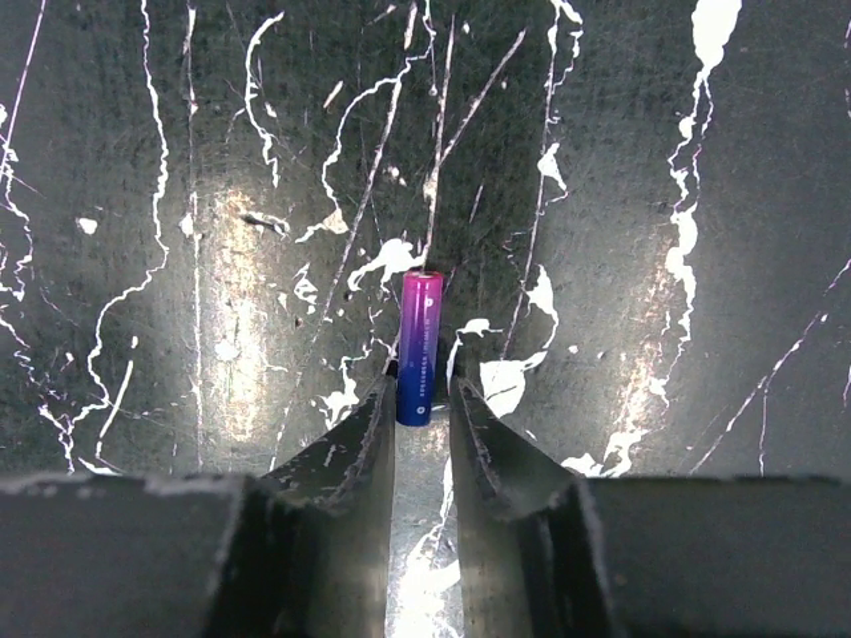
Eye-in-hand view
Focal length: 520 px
[INFO] the bluish-purple battery seen at (420, 286) - width: 1.0 centimetres
[INFO] the bluish-purple battery seen at (420, 286) depth (from camera): 13.5 centimetres
[INFO] length (the bluish-purple battery seen at (420, 286)): 4.4 centimetres
